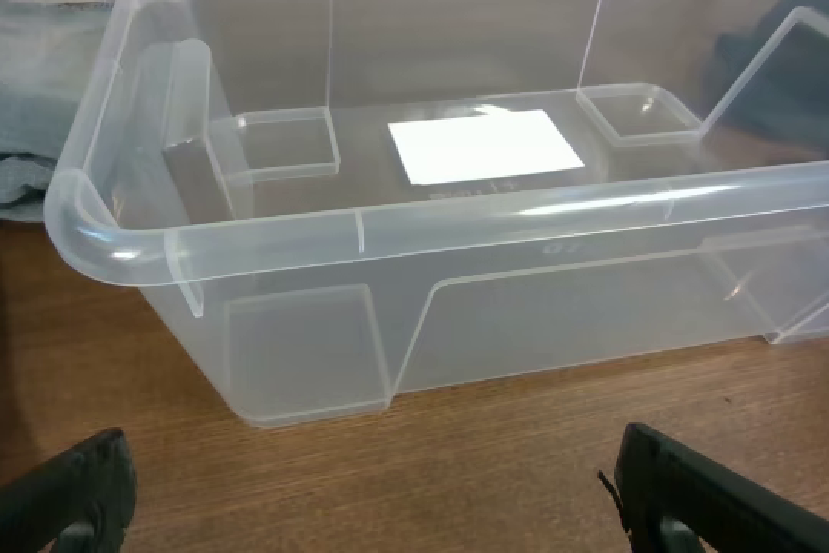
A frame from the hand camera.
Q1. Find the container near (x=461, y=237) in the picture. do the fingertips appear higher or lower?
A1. lower

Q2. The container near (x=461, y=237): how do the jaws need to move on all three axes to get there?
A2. right 2.5cm, up 1.7cm, forward 7.0cm

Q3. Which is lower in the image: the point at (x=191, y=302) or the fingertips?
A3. the fingertips

